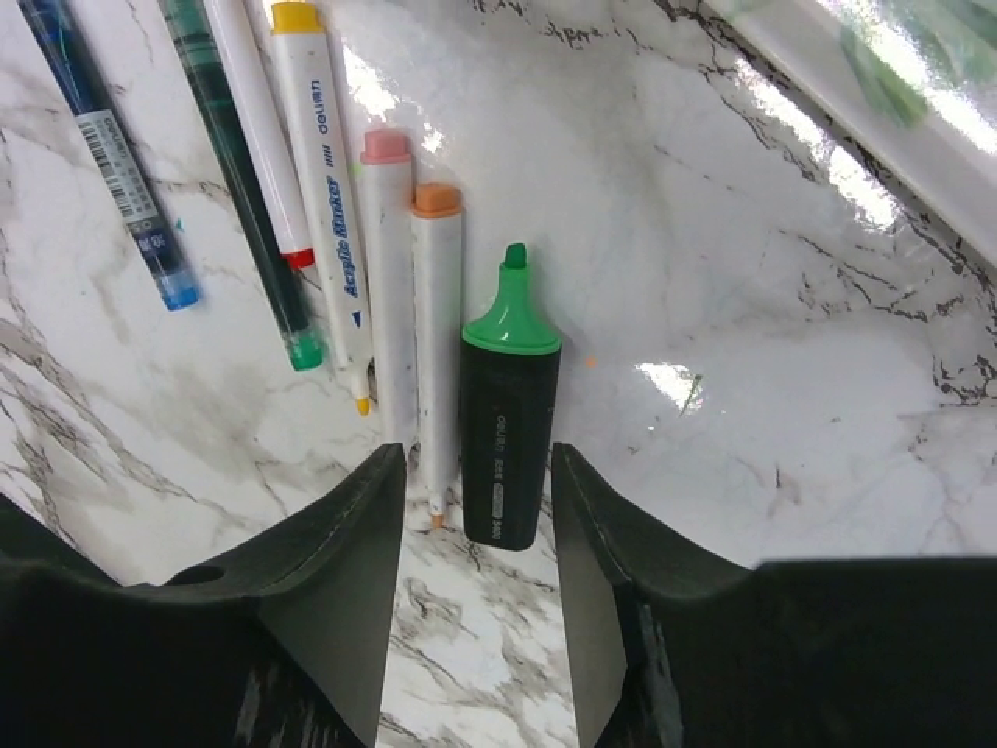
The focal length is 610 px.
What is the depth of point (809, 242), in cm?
14.6
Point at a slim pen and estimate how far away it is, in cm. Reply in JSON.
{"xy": [67, 74], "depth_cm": 16.1}
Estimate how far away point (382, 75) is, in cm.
15.1
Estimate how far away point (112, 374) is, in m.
0.219
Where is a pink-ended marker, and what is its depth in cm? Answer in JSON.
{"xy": [385, 175], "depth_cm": 15.1}
